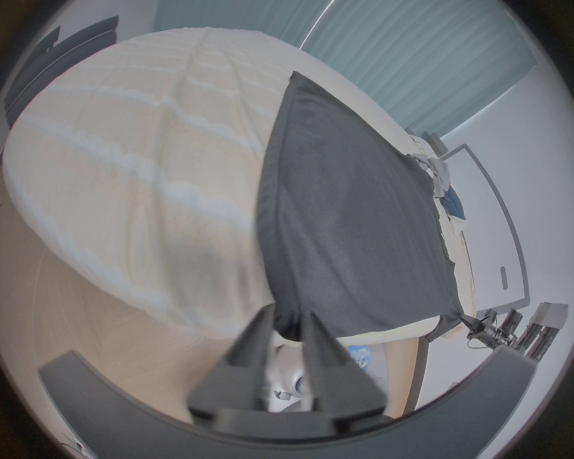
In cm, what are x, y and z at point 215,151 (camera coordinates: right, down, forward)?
(-5.8, -6.4, 11.2)

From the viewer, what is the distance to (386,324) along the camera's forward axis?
0.152 metres

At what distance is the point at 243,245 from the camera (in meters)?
0.098

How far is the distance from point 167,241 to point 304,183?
0.423 feet

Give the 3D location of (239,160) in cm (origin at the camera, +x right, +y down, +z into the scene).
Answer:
(-3.8, -5.7, 11.9)

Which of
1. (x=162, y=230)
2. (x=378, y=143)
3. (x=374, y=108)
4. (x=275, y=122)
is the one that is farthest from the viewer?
(x=374, y=108)

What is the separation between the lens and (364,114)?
396 mm

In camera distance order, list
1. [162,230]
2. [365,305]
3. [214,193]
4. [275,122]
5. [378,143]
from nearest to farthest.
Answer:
[162,230] → [214,193] → [365,305] → [275,122] → [378,143]

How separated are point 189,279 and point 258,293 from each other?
4.3 cm

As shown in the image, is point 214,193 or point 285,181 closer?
point 214,193

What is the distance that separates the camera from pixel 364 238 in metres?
0.164

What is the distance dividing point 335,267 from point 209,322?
0.110m

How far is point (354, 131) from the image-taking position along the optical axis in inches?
10.28

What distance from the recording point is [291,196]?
0.141 m

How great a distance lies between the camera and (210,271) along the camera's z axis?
0.085 meters

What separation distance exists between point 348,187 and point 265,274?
0.146 metres

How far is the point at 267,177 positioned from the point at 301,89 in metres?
0.267

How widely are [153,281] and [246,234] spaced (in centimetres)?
6.5

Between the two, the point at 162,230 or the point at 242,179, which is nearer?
the point at 162,230

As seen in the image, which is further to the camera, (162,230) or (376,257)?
(376,257)

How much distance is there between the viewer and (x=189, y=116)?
0.364 ft

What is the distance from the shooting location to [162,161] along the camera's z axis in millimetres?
87

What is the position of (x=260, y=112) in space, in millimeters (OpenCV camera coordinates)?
(-30, -142, 159)
